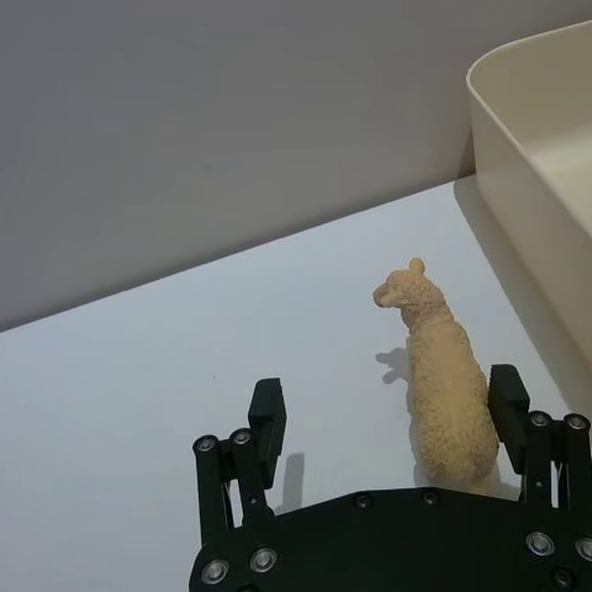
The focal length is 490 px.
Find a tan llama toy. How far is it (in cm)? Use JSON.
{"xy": [442, 387], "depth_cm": 17.1}
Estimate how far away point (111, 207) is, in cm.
27.9
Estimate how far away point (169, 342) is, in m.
0.273
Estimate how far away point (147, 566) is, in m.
0.193
